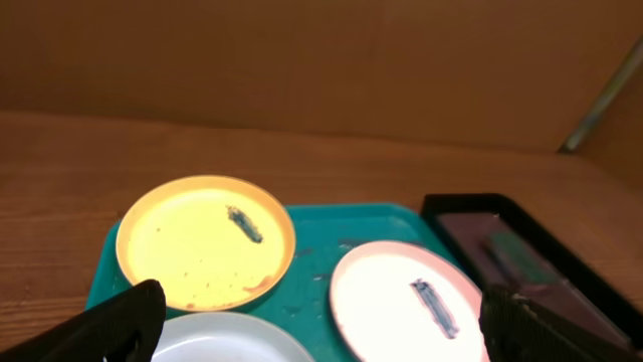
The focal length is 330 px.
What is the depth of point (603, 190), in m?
0.781
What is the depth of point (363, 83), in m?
0.649
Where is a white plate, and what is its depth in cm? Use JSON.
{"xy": [392, 331], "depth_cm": 33.9}
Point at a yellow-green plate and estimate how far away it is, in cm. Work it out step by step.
Pixel: (184, 246)
Edge pixels: (117, 243), (294, 243)
Apparent span = 294 - 117 = 177 px
True span ~ 18.3 cm
Distance from the camera = focal length * true span / apparent span = 330 * 18.3 / 177 = 34.1 cm
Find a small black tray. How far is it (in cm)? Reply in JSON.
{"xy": [458, 202], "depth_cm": 53.1}
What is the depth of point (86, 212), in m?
0.385
